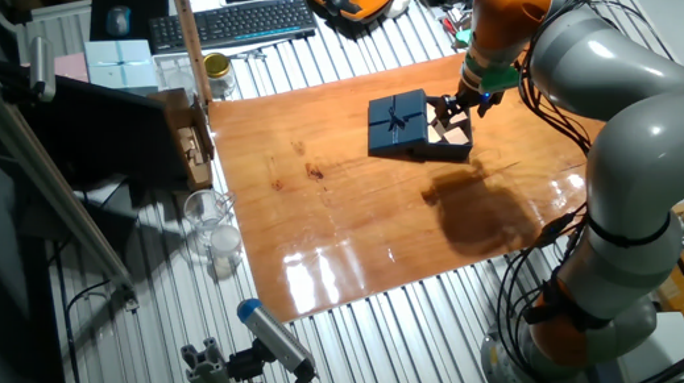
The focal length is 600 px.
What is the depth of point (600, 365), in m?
0.968
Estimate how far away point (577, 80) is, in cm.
83.4
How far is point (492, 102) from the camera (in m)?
1.309
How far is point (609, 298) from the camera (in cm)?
88.4
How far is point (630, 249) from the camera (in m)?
0.812
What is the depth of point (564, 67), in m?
0.845
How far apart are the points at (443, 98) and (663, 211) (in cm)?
58.1
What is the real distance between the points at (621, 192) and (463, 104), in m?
0.572
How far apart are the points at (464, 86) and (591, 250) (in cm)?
46.4
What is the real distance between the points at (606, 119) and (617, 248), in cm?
18.5
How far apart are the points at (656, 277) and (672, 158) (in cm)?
22.8
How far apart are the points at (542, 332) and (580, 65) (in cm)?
42.7
